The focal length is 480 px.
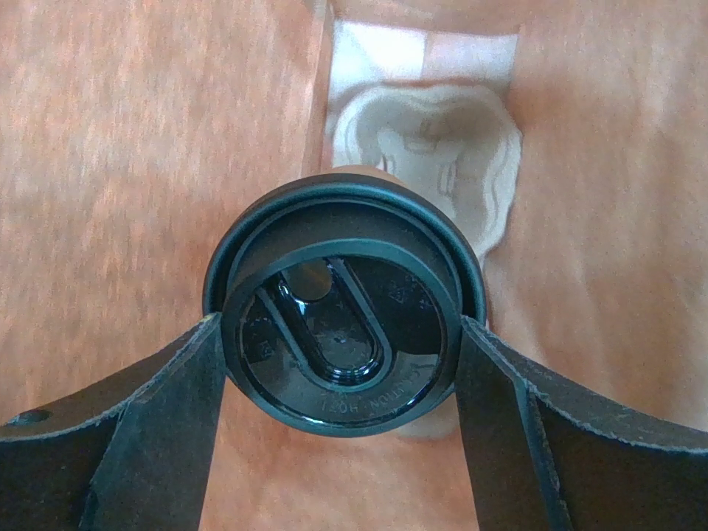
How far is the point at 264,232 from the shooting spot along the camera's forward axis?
5.34 inches

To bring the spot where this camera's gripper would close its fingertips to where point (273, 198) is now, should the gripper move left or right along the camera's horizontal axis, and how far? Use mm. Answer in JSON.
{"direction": "left", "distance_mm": 19}

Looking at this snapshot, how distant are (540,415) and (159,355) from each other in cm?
8.1

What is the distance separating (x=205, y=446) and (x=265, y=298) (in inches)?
1.61

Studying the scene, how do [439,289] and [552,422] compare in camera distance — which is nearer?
[552,422]

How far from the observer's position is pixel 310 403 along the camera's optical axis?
145 millimetres

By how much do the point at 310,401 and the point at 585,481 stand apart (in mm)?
90

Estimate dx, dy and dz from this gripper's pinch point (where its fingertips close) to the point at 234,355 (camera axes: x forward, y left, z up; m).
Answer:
(-0.013, 0.031, -0.006)

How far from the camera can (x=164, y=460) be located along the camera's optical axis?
0.093 meters

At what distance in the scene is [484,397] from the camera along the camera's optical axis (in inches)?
4.54

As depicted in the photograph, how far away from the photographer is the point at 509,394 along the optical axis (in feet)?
0.323

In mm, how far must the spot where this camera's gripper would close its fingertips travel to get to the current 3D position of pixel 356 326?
11

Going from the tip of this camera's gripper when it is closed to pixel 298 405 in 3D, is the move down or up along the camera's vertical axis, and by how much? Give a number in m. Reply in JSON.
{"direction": "down", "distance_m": 0.022}

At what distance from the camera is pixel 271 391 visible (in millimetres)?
143

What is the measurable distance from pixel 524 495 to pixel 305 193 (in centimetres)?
8.9

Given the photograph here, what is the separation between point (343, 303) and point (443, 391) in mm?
40

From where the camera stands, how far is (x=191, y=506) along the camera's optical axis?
109 millimetres

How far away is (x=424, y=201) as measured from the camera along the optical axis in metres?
0.135

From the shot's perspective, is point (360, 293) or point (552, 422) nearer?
point (552, 422)

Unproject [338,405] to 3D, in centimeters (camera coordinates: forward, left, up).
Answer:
(14.5, 0.5, -4.3)

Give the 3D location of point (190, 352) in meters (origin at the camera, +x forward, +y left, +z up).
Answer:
(0.110, 0.038, -0.020)

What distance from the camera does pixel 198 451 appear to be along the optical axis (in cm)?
11.4

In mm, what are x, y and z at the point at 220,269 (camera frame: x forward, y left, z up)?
(143, 40, -1)

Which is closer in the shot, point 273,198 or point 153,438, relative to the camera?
point 153,438
